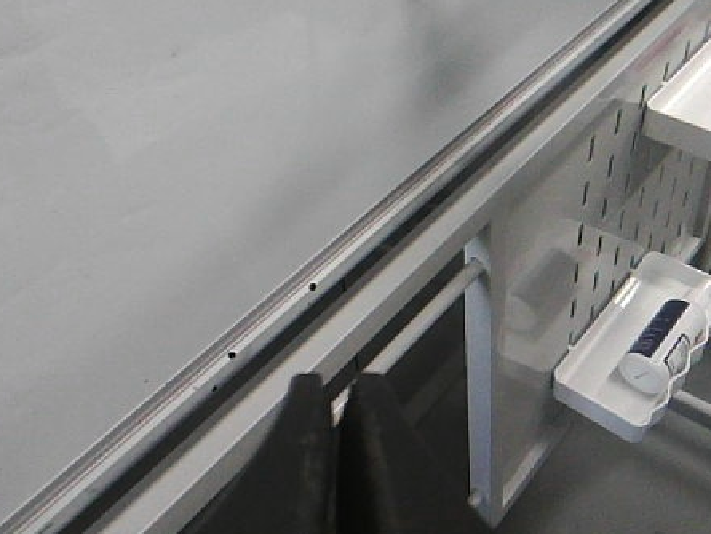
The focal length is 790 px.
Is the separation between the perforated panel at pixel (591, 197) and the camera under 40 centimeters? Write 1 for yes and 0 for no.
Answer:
0
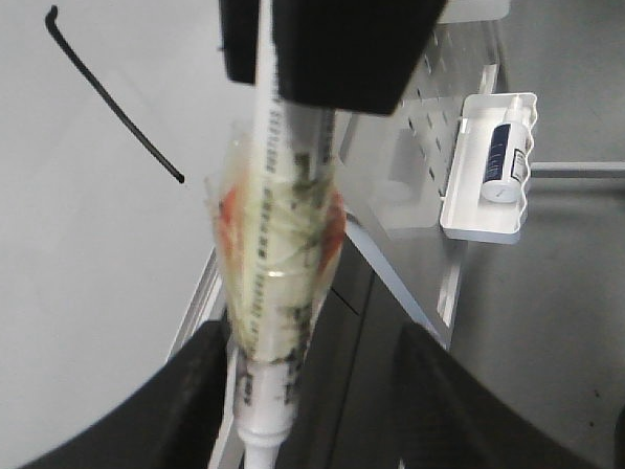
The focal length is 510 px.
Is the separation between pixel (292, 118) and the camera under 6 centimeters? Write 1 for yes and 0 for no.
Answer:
0
